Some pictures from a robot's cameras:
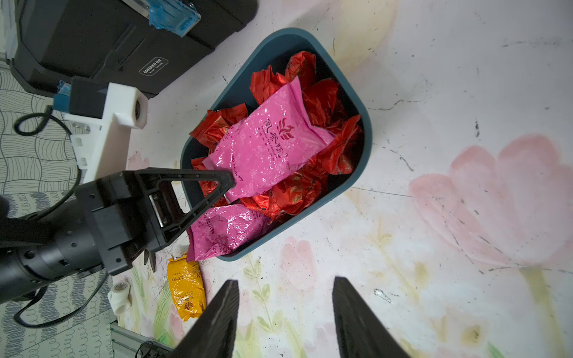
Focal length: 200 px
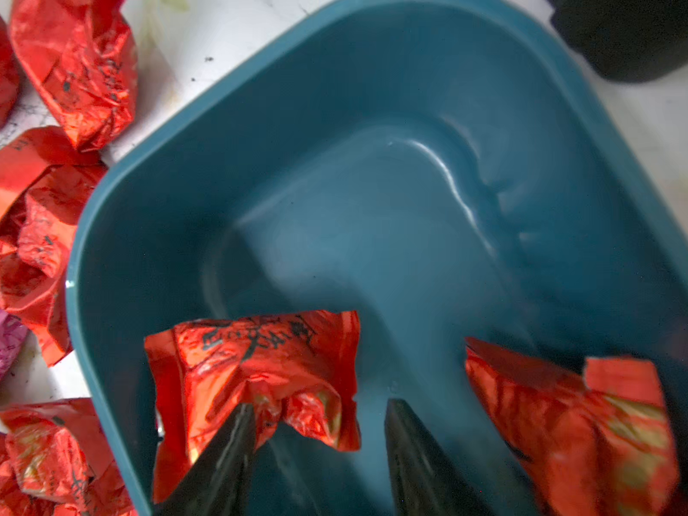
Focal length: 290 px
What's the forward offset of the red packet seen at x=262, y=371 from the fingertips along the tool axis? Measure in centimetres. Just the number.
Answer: 1.3
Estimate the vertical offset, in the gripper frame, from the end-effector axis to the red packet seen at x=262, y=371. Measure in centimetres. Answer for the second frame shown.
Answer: 0.6 up
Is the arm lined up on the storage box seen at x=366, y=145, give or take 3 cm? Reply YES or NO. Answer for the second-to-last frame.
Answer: NO
